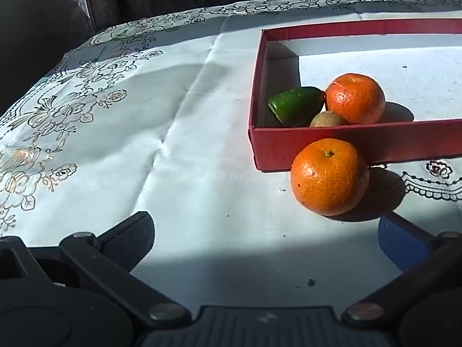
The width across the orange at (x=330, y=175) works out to 0.041 m.
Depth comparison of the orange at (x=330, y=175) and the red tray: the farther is the red tray.
